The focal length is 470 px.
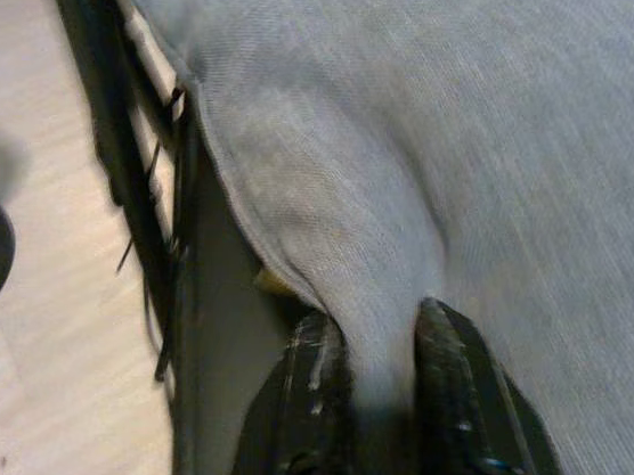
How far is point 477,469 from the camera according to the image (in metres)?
0.063

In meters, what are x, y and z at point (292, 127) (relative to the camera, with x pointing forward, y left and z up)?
(0.112, 0.006, 0.027)

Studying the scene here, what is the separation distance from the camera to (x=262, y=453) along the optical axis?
0.221ft

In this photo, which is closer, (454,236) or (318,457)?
(318,457)

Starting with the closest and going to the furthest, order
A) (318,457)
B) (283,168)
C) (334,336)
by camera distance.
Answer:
1. (318,457)
2. (334,336)
3. (283,168)

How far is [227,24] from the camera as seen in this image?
129 mm

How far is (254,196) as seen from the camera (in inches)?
4.39

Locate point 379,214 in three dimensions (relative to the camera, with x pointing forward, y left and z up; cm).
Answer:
(9.9, -1.3, 0.5)

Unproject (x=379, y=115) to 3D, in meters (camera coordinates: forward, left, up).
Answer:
(0.113, -0.015, 0.029)

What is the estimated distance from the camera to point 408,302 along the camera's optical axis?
0.306 ft

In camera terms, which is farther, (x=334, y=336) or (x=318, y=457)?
(x=334, y=336)

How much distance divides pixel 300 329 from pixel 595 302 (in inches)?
2.34

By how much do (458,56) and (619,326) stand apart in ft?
0.226

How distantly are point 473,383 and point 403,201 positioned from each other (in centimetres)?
4.4

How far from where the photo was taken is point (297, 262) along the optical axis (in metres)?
0.098

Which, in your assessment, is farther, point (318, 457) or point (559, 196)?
point (559, 196)

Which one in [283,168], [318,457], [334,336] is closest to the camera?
[318,457]

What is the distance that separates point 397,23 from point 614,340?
0.088 m

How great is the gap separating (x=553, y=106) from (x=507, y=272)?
0.127 ft

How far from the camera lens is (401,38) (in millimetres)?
116

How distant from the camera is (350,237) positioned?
0.095 m

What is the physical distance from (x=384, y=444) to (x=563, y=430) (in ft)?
0.114

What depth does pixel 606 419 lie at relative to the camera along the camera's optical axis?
3.33 inches
